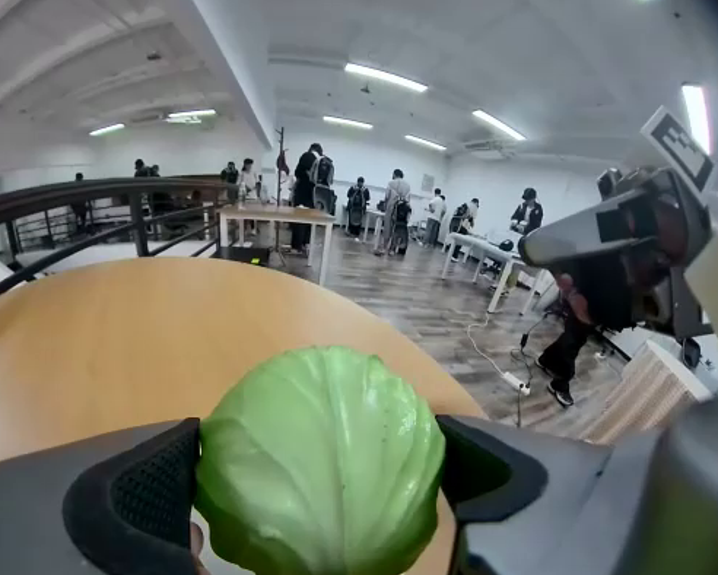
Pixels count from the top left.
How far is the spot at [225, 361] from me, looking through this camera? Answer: 0.19 metres
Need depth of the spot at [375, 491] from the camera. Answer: 0.08 metres
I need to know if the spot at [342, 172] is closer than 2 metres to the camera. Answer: nope
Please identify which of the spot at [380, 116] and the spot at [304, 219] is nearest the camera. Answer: the spot at [304, 219]
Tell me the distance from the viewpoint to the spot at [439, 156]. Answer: 6.27 metres
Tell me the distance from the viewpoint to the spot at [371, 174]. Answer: 6.04 metres
